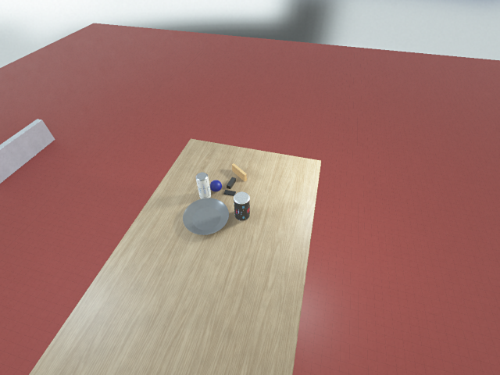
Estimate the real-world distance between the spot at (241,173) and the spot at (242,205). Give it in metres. 0.27
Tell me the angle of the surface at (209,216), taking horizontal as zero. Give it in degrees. 0
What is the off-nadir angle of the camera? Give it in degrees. 43
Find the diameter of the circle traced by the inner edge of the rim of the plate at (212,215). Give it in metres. 0.19
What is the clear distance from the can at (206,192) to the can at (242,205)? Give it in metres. 0.15
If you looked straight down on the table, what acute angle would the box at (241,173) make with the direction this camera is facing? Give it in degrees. 40
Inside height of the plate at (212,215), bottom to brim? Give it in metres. 0.02
